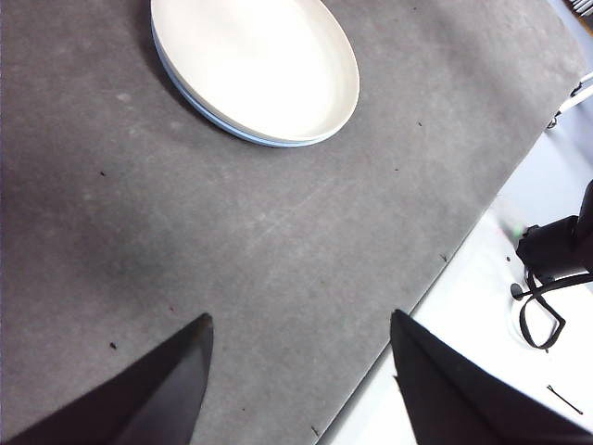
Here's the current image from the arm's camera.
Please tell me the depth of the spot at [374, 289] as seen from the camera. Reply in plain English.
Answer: Depth: 0.387 metres.
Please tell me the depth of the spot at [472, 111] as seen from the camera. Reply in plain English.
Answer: Depth: 0.552 metres.
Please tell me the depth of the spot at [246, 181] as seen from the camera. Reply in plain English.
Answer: Depth: 0.362 metres.
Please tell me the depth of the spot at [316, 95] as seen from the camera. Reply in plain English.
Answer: Depth: 0.426 metres.
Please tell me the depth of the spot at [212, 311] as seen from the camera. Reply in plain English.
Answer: Depth: 0.311 metres.
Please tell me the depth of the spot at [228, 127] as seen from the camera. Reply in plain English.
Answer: Depth: 0.354 metres.
